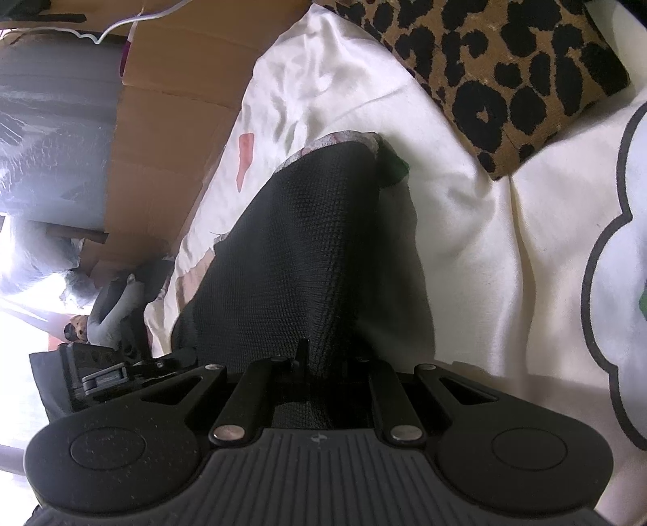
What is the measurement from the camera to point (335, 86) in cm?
19.8

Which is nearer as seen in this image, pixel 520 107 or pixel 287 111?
pixel 520 107

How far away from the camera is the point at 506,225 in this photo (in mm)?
103

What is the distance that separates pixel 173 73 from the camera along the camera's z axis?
33.5cm

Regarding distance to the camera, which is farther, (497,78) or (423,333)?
(423,333)

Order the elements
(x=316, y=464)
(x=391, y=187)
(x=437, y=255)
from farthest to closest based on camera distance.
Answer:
(x=391, y=187)
(x=437, y=255)
(x=316, y=464)

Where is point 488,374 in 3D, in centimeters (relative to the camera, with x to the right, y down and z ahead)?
(6.6, 3.9, 10.2)

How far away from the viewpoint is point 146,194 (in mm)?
593

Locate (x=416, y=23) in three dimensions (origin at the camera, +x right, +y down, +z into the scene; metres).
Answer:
(0.044, -0.115, 0.097)

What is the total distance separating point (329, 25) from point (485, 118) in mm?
202

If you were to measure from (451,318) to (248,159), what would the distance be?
299 millimetres

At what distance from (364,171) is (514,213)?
0.217 feet

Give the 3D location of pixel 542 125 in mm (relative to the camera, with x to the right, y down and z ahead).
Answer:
(86, -59, 83)

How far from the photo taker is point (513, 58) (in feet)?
0.252

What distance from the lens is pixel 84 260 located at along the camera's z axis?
2.365ft

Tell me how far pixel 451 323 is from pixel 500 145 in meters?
0.080

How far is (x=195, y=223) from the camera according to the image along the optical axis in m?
0.524

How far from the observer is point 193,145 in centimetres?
49.2

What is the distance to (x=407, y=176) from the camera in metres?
0.148

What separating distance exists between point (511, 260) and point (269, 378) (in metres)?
0.096

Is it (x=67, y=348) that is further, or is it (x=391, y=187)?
(x=67, y=348)

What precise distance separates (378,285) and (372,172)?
62 mm

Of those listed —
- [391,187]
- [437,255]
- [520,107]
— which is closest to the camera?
[520,107]
